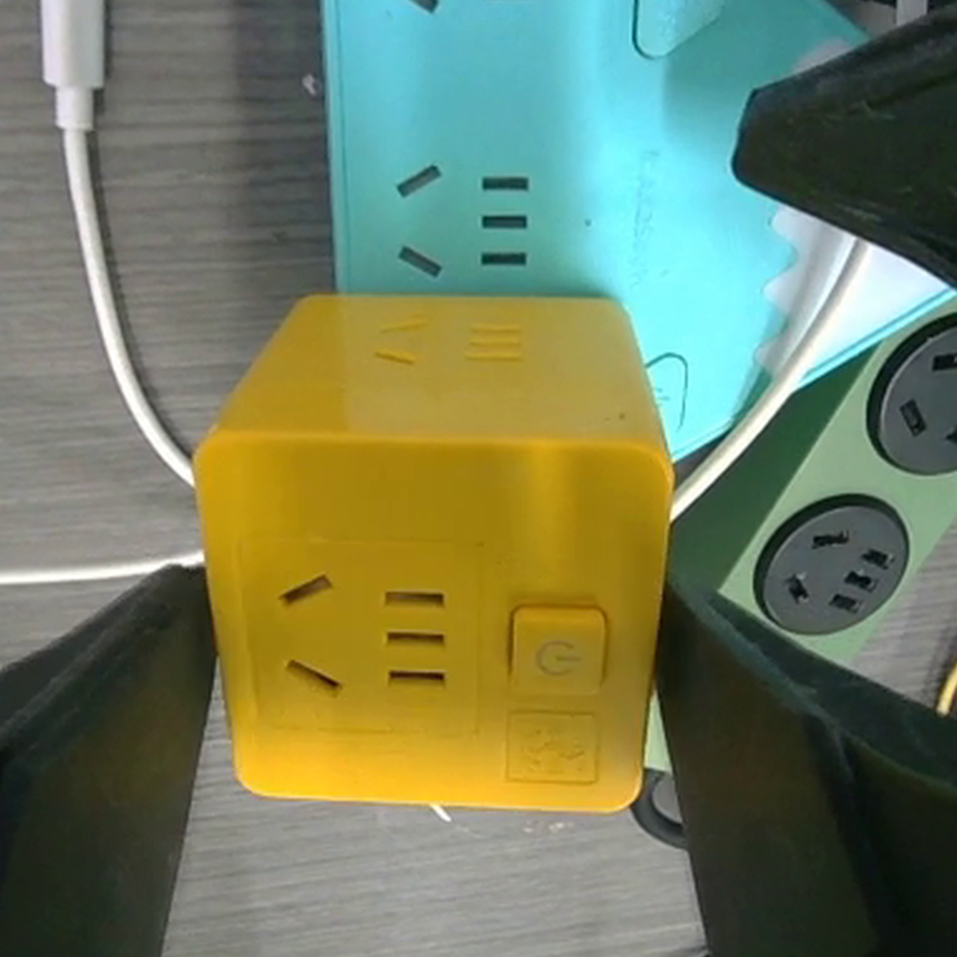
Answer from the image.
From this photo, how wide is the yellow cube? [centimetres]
roughly 5.8 centimetres

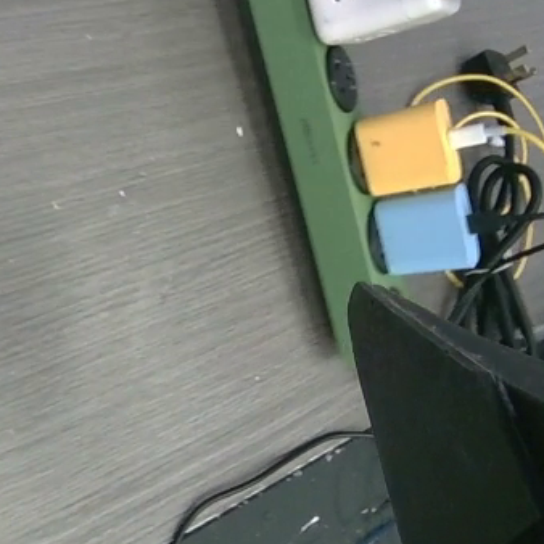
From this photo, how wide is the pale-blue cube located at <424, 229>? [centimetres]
roughly 4.7 centimetres

